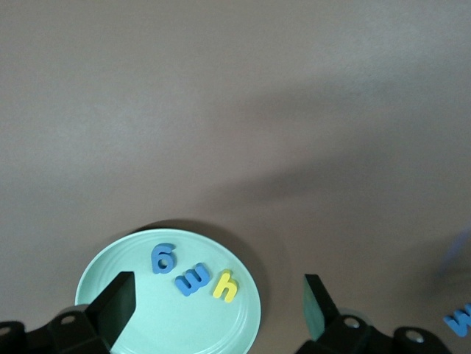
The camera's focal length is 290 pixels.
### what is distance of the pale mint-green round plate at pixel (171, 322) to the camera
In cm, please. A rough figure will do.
Roughly 34 centimetres.

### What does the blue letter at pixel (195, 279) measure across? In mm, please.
It's about 24 millimetres across.

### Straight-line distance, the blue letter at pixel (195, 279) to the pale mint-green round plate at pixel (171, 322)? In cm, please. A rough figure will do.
7 centimetres

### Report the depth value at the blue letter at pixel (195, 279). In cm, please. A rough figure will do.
Close to 32 centimetres.

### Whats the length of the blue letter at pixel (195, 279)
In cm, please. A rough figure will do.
It comes to about 4 centimetres.

